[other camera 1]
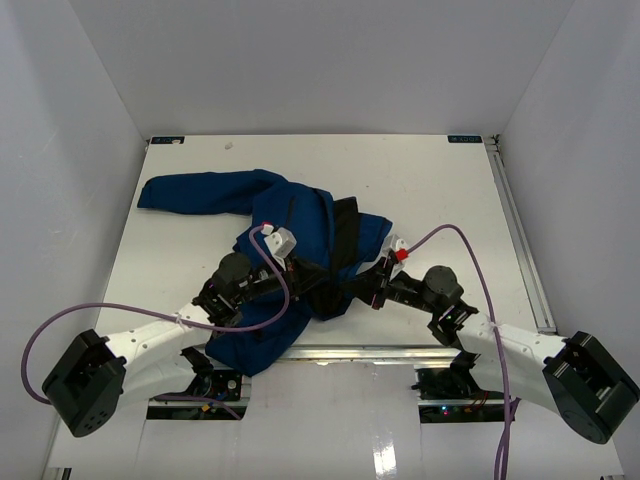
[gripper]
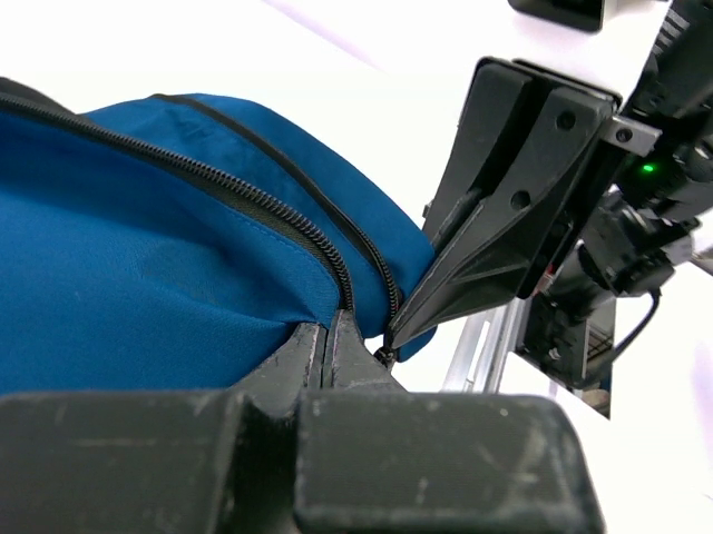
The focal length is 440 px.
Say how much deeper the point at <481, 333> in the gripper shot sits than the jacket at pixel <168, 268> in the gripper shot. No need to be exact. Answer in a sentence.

Depth-wise, the point at <481, 333> in the gripper shot exceeds the jacket at pixel <168, 268> in the gripper shot by 0.29 meters.

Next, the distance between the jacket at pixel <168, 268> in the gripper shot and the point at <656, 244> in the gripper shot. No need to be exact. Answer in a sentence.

The straight-line distance between the jacket at pixel <168, 268> in the gripper shot and the point at <656, 244> in the gripper shot is 0.37 meters.

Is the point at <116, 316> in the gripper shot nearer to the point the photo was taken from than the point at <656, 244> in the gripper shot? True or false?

True.

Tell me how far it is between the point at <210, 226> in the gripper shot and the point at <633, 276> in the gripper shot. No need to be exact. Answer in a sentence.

Between the point at <210, 226> in the gripper shot and the point at <633, 276> in the gripper shot, the distance is 0.37 meters.

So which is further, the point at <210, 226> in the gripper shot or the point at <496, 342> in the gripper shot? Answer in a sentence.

Between the point at <210, 226> in the gripper shot and the point at <496, 342> in the gripper shot, the object deeper in the scene is the point at <496, 342> in the gripper shot.

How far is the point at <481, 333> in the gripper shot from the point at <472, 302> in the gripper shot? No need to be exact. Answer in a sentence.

From the point at <481, 333> in the gripper shot to the point at <472, 302> in the gripper shot it is 0.24 meters.

